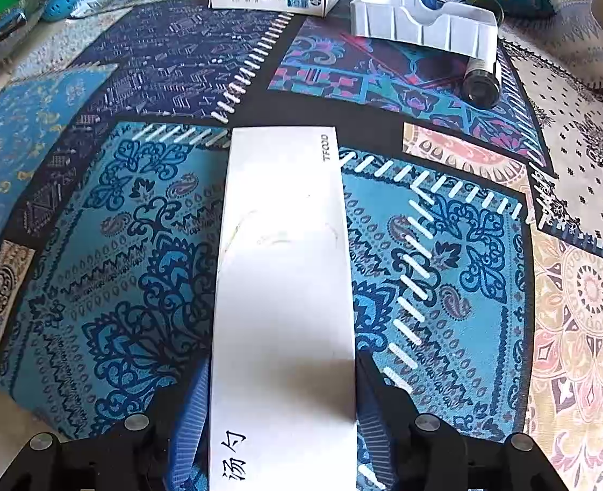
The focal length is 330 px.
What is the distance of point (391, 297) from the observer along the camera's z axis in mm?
131

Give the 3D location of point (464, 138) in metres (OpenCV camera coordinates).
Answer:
(0.098, -0.065, 0.175)

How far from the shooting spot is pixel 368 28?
8.09 inches

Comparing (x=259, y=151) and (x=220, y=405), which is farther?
(x=259, y=151)

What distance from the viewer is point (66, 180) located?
159mm

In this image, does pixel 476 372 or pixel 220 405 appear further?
pixel 476 372

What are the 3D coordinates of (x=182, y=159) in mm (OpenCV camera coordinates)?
(-61, -46, 162)

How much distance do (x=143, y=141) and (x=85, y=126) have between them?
5.9cm

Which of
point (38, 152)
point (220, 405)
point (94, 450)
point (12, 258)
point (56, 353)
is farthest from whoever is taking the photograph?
point (38, 152)

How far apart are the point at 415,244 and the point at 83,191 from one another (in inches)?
6.86

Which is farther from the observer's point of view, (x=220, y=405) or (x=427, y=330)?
(x=427, y=330)

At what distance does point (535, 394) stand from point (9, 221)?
30.2cm

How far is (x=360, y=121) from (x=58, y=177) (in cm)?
18.3

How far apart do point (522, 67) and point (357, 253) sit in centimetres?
28.0

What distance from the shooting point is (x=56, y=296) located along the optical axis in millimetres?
127

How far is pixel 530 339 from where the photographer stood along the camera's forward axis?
12.2 cm

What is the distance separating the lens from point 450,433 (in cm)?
6.6

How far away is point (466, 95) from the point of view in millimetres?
187

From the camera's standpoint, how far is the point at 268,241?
0.396 feet

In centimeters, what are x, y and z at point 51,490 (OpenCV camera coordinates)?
(-5.0, 4.8, 3.8)

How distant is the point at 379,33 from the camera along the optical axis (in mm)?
205

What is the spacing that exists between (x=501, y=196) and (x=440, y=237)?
0.176ft

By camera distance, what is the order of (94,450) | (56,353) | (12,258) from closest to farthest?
(94,450), (56,353), (12,258)
